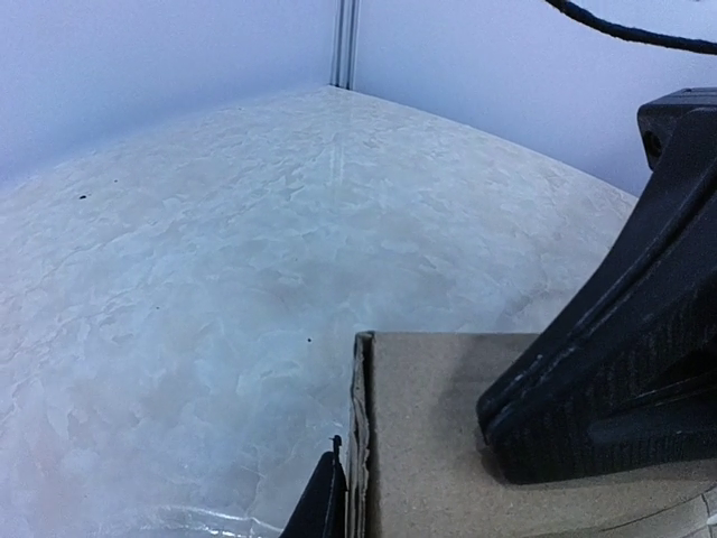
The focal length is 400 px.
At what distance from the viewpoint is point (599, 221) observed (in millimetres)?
333

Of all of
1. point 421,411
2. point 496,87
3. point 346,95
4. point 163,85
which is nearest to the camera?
point 421,411

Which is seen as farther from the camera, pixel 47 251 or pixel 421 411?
pixel 47 251

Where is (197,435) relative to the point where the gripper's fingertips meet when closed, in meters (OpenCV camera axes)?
(-0.070, 0.020, 0.055)

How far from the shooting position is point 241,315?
0.21 m

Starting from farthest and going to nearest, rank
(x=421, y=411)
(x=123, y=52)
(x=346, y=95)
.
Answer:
(x=346, y=95) > (x=123, y=52) > (x=421, y=411)

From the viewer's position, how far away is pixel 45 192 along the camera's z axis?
303mm

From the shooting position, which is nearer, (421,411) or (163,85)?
(421,411)

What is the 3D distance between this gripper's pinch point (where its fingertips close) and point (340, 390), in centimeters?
8.3

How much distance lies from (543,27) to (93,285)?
58.3 cm

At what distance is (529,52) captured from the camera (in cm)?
46.2

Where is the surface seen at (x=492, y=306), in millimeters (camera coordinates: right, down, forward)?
(80, 22, 228)

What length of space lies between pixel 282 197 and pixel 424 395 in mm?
260

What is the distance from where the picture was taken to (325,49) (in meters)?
0.63

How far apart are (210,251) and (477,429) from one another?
0.22 meters

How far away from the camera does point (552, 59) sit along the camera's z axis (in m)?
0.45

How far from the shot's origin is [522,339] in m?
0.09

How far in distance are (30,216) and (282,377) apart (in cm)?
29.1

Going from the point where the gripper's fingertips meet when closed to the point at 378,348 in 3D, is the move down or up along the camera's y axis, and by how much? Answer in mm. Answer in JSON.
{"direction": "up", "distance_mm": 34}

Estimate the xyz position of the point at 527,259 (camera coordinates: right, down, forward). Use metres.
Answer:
(0.121, -0.007, 0.270)

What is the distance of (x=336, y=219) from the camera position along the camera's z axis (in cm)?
29.1

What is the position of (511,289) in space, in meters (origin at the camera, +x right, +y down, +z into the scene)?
(0.097, 0.013, 0.242)

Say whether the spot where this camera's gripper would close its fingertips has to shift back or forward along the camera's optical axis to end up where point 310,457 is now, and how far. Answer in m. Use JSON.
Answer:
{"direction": "forward", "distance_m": 0.054}

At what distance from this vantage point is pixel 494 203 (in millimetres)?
334

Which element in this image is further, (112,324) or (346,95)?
(346,95)

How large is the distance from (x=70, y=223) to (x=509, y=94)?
563 mm

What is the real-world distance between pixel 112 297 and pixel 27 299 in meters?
0.07
